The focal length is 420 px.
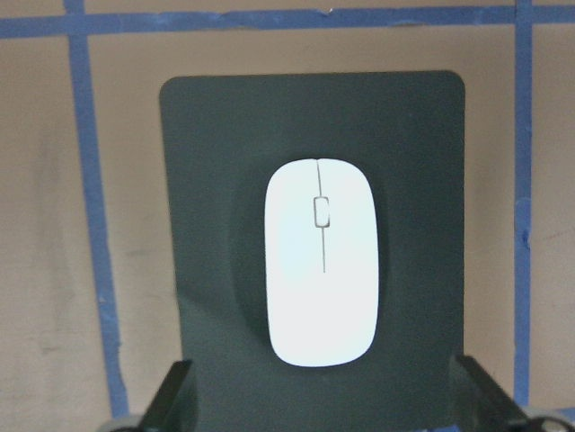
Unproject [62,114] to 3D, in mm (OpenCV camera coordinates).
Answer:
(-117, -52, 215)

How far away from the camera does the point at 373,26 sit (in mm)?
222

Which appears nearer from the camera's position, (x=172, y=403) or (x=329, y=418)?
(x=172, y=403)

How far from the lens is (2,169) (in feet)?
0.707

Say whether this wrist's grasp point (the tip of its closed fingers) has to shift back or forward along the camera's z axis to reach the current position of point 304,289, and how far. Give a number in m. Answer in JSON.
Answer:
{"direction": "forward", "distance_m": 0.053}

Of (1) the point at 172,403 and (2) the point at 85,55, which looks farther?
(2) the point at 85,55

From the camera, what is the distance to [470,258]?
243 millimetres

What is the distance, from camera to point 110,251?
22.5cm

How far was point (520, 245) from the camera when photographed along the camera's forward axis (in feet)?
0.803

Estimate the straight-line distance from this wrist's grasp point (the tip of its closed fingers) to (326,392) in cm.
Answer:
9.8

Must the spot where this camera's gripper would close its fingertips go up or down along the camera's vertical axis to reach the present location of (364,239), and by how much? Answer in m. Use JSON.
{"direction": "up", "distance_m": 0.045}

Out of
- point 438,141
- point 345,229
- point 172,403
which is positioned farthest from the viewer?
point 438,141

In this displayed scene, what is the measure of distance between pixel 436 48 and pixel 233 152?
0.406ft

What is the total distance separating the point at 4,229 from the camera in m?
0.219

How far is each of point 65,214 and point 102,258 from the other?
3.0 cm

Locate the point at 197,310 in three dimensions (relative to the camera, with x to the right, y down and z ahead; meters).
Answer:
(-0.051, 0.053, 0.233)

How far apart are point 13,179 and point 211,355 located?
0.464ft

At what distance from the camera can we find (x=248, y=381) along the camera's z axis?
241 mm

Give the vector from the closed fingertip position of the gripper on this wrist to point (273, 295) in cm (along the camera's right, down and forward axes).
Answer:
(-2.0, -1.7, 5.3)

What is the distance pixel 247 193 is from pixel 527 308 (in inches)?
7.10

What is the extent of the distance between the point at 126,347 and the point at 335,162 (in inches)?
6.06

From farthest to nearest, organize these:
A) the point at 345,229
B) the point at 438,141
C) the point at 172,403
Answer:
the point at 438,141 → the point at 345,229 → the point at 172,403

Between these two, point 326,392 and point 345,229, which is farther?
point 326,392

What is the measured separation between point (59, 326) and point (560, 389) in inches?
11.82

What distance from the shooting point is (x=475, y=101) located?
0.232 metres

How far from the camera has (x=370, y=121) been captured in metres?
0.228

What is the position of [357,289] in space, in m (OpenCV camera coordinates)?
(0.035, 0.038, 0.216)
